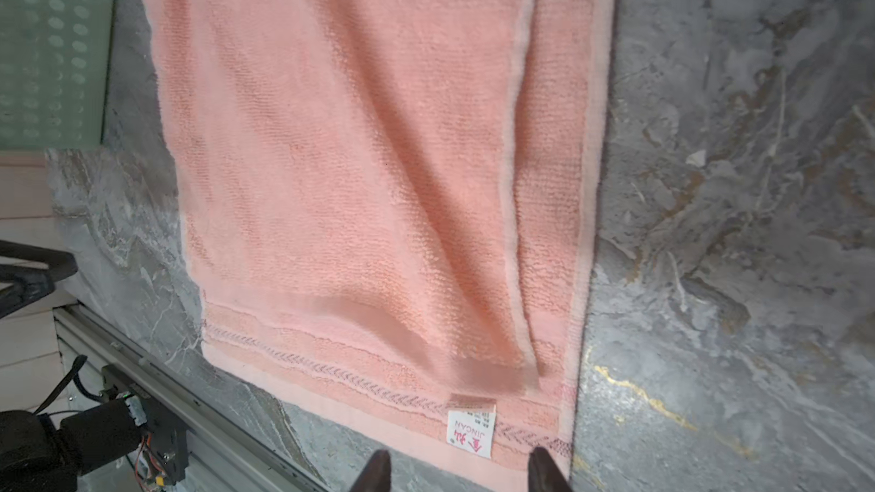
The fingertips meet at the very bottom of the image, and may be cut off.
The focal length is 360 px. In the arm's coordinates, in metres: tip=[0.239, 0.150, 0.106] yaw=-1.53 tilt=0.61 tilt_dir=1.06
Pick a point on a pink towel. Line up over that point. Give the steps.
Pink towel: at (383, 83)
Where the gripper would land: (553, 347)
Error right in the image ≈ -0.086 m
Error up in the image ≈ 0.118 m
Image right, in the arm's axes = (cos(yaw), sin(yaw)) = (cos(-1.53), sin(-1.53)) = (0.041, -0.999)
Image up, in the arm's axes = (-sin(yaw), cos(yaw)) = (0.999, 0.041)
Move = error right · image right + error up · image up = -0.086 · (0.041, -0.999) + 0.118 · (0.999, 0.041) = (0.114, 0.091) m
New position = tip + move = (0.239, 0.150) + (0.114, 0.091) = (0.353, 0.241) m
Distance to move = √(0.114² + 0.091²) = 0.146 m
Lined up before moving (within 0.02 m)? 0.146 ≥ 0.02, so no
